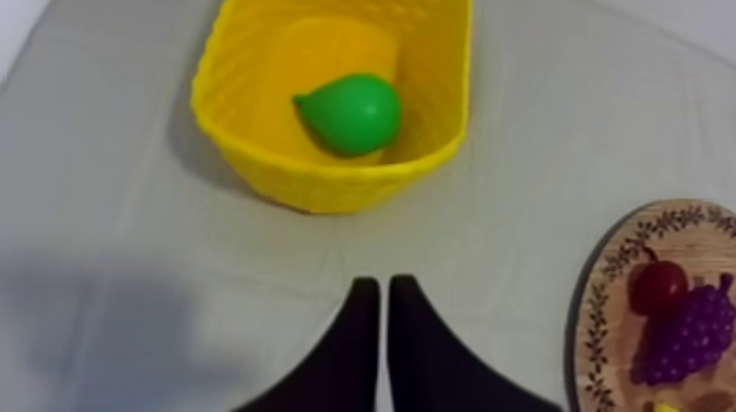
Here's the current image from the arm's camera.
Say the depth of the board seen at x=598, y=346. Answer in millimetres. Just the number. 426
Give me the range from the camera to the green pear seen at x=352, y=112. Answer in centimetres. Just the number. 43
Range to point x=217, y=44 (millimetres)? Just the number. 365
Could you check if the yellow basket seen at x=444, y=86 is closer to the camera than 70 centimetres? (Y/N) Y
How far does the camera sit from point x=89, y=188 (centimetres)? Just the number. 43
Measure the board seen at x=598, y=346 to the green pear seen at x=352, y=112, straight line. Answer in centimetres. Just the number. 29
